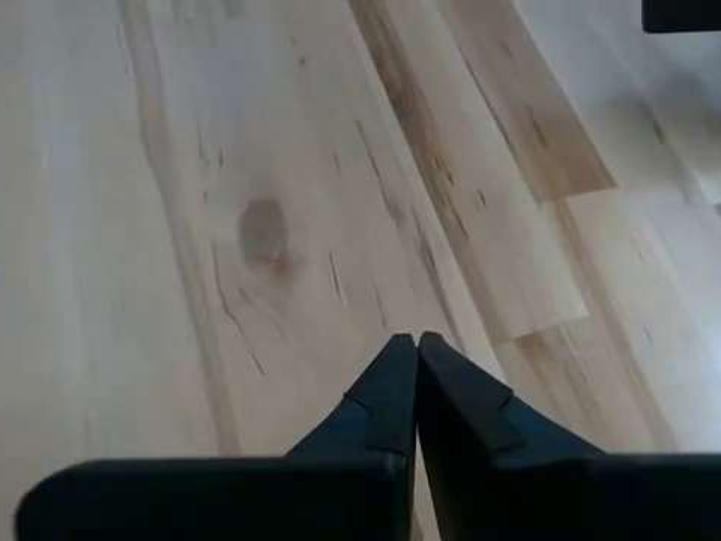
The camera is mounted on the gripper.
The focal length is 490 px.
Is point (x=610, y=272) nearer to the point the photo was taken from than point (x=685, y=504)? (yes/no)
No.
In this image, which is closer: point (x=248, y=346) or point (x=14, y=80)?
Point (x=248, y=346).
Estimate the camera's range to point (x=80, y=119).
17.7 centimeters.
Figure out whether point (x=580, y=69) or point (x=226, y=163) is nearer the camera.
Point (x=226, y=163).
